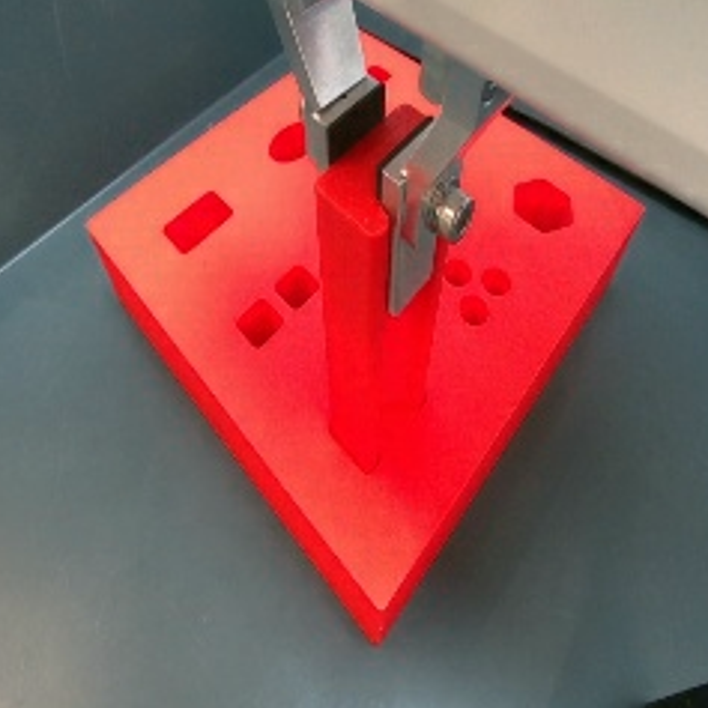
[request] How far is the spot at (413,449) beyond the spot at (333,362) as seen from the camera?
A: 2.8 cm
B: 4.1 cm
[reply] A
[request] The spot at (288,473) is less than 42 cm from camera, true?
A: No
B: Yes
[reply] B
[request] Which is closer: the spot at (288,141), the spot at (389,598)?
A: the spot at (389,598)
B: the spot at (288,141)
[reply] A
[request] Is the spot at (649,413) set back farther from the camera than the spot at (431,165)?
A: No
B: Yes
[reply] B
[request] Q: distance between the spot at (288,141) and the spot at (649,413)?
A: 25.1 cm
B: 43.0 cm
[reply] A
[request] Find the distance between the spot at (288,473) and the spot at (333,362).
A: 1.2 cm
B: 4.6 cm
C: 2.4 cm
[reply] B
